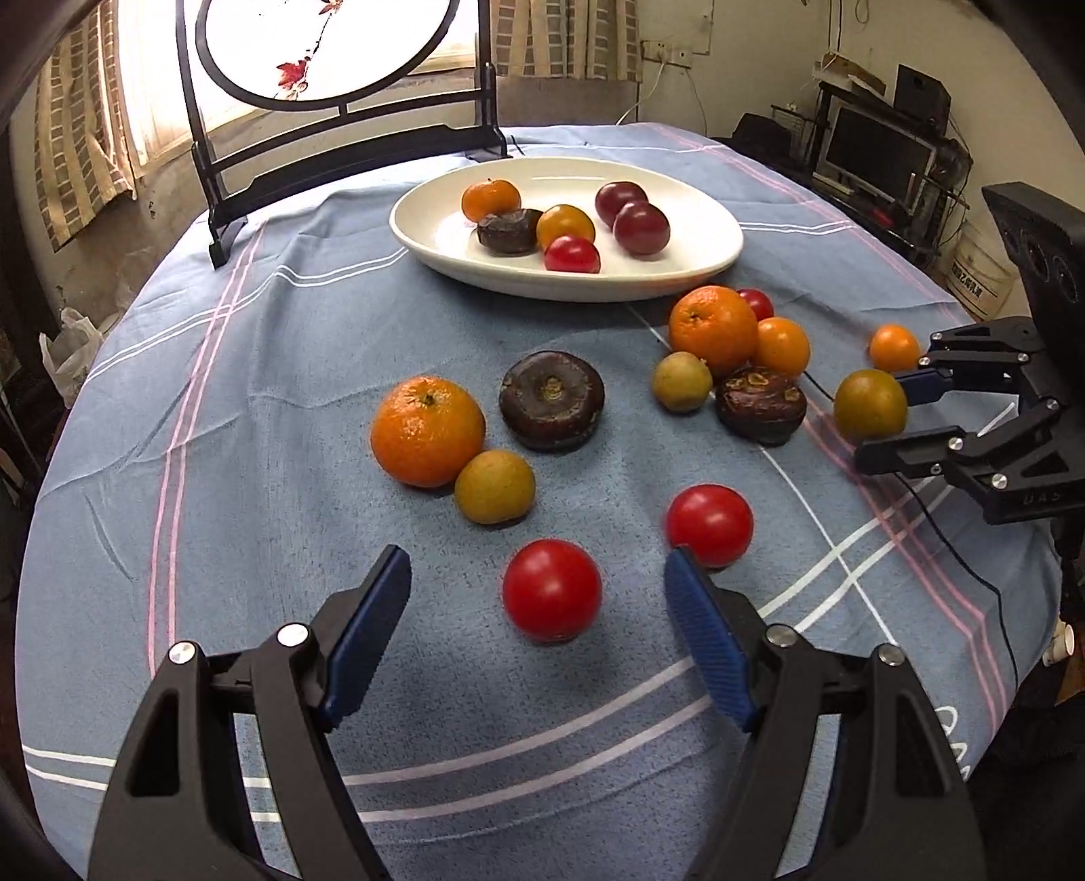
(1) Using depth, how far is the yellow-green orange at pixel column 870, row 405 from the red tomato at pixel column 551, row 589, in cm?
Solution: 14.7 centimetres
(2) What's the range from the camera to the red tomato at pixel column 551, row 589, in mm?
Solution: 107 millimetres
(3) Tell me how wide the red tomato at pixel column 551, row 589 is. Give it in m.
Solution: 0.028 metres
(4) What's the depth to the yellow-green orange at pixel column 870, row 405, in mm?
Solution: 131 millimetres
